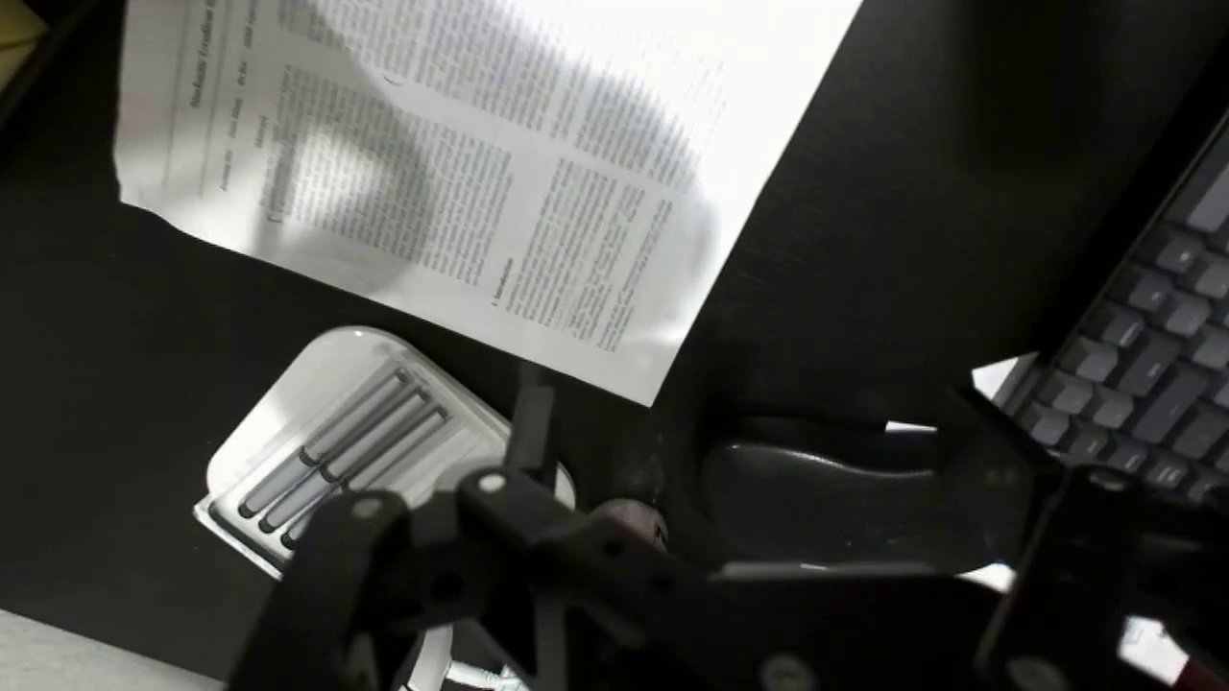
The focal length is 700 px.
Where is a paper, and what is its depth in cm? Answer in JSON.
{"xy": [493, 159], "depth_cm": 32.3}
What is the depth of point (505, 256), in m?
0.343
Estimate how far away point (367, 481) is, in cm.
38.8
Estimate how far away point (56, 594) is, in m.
0.480
